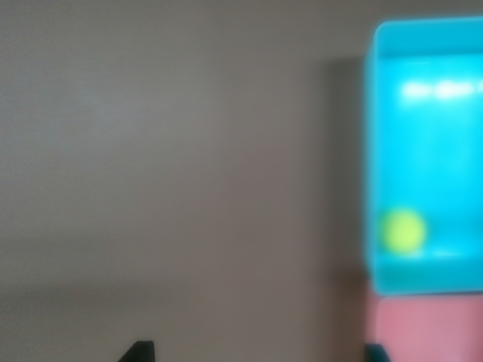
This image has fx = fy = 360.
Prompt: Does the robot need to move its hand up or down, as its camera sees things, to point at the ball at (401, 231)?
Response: Go up.

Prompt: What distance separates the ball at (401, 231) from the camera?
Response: The depth is 475 mm.

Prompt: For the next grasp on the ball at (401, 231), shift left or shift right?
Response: The answer is right.

